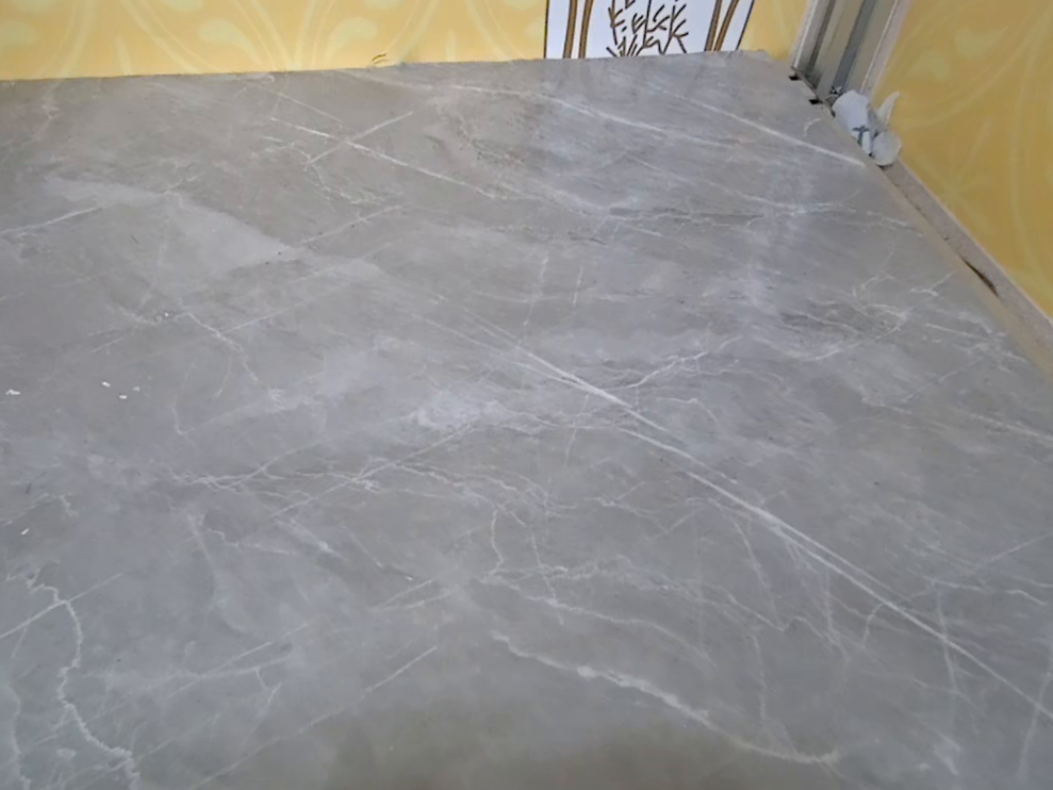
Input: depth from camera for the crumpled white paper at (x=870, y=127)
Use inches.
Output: 16.7 inches
